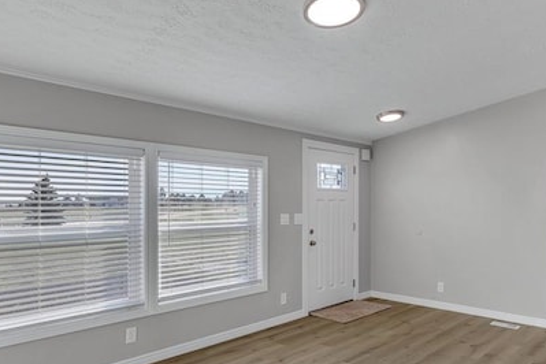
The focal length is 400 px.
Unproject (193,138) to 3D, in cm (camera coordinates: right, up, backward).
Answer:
(-73, 40, -408)

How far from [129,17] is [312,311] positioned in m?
3.82

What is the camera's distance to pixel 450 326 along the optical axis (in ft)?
13.9

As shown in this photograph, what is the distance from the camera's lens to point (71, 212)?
11.0 feet

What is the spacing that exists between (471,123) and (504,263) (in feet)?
5.84

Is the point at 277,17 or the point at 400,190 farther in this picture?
the point at 400,190

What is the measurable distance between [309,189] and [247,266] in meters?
1.29

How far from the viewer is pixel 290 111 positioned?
14.2 feet

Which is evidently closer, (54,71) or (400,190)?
(54,71)

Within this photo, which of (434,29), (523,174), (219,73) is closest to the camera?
(434,29)

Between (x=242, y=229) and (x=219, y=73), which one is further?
(x=242, y=229)

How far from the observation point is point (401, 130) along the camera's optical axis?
5.45 metres

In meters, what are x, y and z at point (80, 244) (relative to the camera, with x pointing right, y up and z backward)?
(-1.47, -0.50, -3.39)

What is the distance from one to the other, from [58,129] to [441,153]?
166 inches

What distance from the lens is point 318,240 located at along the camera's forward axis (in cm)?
516

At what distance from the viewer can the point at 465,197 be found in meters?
4.80

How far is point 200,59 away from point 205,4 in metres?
0.68

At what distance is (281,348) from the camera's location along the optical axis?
12.7 feet

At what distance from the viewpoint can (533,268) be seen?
4115 mm

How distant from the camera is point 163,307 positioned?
12.3 ft

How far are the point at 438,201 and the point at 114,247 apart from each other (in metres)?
3.83

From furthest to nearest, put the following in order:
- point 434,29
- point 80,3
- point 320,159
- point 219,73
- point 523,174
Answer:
1. point 320,159
2. point 523,174
3. point 219,73
4. point 434,29
5. point 80,3

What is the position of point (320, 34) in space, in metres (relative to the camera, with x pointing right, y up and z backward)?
(0.35, 1.01, -2.83)
